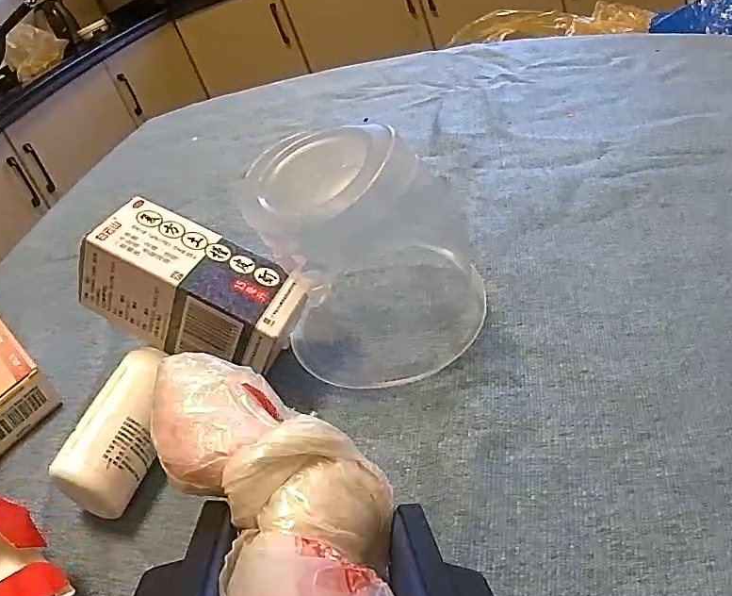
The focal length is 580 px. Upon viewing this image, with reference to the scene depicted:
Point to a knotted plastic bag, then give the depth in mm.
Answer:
(307, 566), 86 mm

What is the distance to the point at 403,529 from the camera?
0.342ft

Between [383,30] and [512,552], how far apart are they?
5.039 feet

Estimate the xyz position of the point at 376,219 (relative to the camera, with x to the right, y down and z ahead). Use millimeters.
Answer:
(3, -22, 161)

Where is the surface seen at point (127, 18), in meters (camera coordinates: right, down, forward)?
(-0.713, -0.902, 1.551)

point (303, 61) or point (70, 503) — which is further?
point (303, 61)

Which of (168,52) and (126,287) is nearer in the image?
(126,287)

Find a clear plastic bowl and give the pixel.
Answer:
(365, 245)

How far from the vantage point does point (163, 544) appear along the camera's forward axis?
0.533 feet

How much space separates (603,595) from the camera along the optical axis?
0.118 meters

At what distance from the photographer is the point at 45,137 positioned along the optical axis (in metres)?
1.109

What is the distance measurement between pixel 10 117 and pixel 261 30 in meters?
0.772

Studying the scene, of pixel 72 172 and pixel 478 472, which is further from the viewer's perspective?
pixel 72 172

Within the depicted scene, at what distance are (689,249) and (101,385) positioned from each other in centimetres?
25.8

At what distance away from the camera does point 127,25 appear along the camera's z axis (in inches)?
57.41

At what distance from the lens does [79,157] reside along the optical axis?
120.6cm

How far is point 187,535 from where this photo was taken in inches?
6.45

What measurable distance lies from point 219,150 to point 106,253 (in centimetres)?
27.1

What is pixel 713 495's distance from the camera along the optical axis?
12.8 cm
